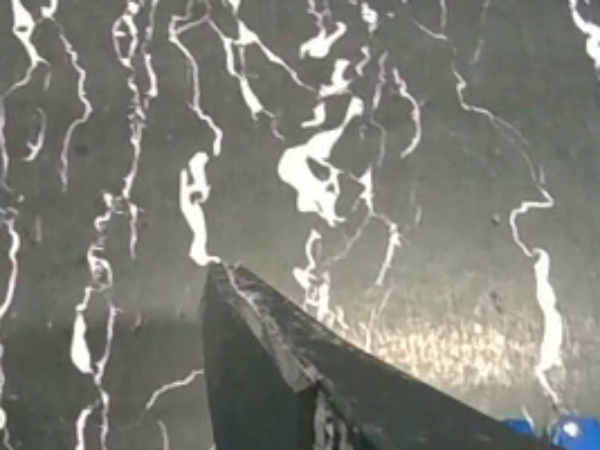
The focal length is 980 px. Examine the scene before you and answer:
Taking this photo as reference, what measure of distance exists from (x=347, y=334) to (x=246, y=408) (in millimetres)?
315

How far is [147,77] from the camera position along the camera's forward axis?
1.543 ft

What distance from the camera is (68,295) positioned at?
0.452 m

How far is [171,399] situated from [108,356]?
1.37 inches

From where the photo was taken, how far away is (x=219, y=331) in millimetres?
138

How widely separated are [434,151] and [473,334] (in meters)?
0.079

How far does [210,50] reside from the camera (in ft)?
1.542

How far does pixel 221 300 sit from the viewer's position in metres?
0.139

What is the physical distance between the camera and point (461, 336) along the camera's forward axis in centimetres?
43.2

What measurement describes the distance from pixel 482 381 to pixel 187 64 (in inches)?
7.55

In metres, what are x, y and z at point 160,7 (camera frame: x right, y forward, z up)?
(-0.069, 0.477, 0.107)

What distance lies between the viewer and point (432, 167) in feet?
1.470

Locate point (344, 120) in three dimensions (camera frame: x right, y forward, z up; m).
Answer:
(0.018, 0.456, 0.047)

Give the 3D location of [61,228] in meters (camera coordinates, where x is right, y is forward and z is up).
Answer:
(-0.114, 0.459, -0.002)

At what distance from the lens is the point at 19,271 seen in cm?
45.7

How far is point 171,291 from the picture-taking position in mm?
448
